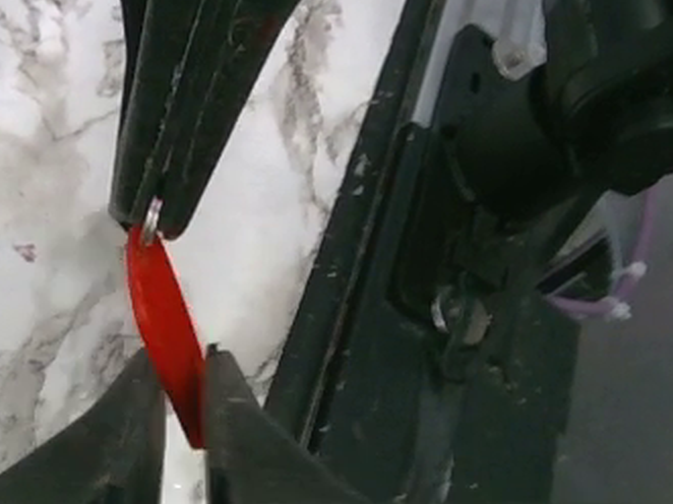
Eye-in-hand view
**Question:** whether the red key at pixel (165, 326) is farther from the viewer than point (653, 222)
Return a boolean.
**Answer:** false

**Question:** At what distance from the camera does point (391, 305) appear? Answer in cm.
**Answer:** 37.1 cm

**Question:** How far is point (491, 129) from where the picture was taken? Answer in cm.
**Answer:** 39.5 cm

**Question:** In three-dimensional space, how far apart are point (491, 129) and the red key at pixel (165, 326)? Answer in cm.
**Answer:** 29.2 cm

